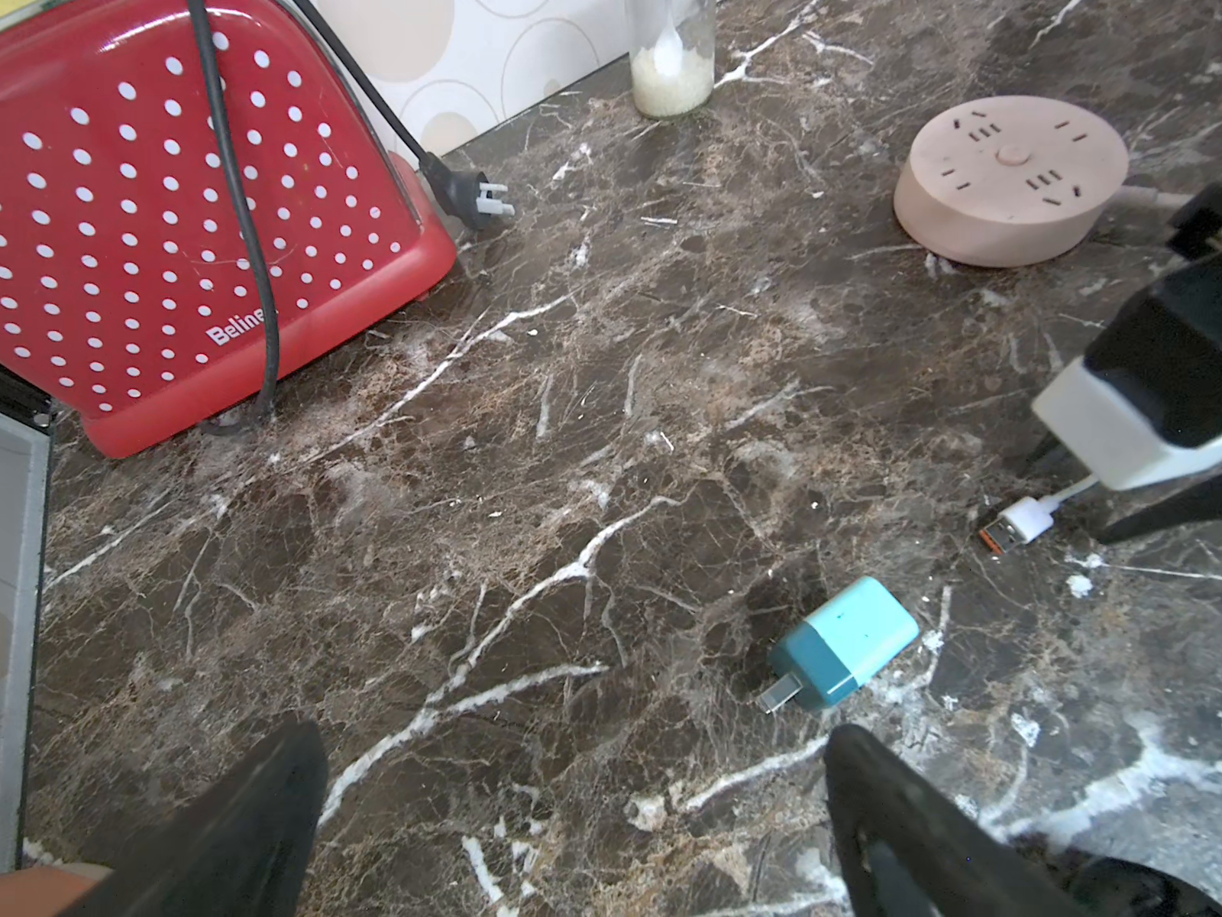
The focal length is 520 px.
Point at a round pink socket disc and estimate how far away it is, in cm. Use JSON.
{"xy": [1010, 181], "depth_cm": 27.7}
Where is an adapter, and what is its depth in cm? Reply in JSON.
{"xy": [846, 643], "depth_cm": 18.9}
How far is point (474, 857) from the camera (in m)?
0.220
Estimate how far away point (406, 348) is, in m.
0.361
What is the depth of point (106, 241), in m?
0.272
